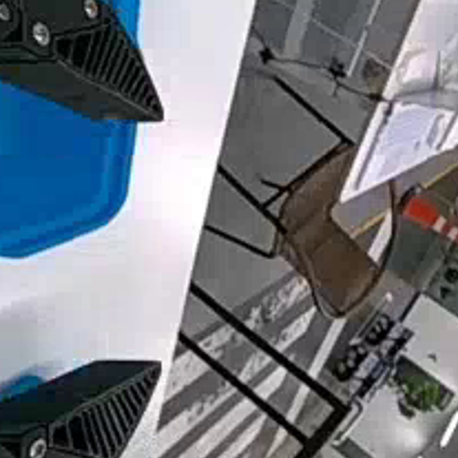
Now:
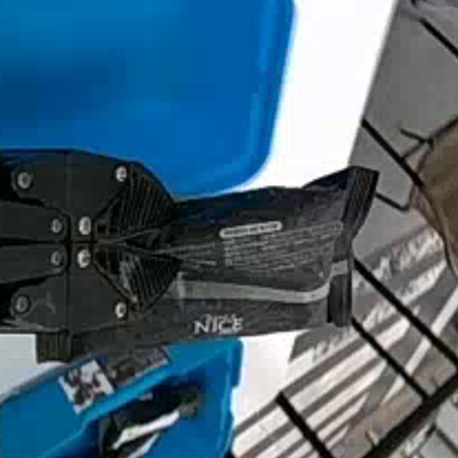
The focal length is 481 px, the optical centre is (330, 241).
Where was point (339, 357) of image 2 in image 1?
[216, 416]
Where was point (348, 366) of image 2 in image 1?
[226, 424]
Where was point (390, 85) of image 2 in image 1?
[248, 137]
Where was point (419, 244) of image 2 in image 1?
[288, 291]
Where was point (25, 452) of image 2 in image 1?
out of view
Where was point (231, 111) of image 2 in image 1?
[81, 157]
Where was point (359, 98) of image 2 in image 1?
[214, 146]
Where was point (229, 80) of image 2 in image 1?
[77, 127]
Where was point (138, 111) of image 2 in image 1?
out of view
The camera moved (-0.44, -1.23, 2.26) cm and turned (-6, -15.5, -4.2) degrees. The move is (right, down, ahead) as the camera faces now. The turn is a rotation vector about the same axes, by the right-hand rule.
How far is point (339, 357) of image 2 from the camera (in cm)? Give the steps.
Same point in image 1: (216, 416)
Lens distortion: small
Corrected for the turn = (216, 416) rotated by (6, 15.5, 4.2) degrees = (340, 353)
Shift in y = 353 - 357 = -4 px, too small to triangulate
Depth ~ 404.8 cm
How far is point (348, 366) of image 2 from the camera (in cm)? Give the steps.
Same point in image 1: (226, 424)
Lens distortion: small
Corrected for the turn = (226, 424) rotated by (6, 15.5, 4.2) degrees = (348, 362)
Shift in y = 362 - 366 = -4 px, too small to triangulate
Depth ~ 442.2 cm
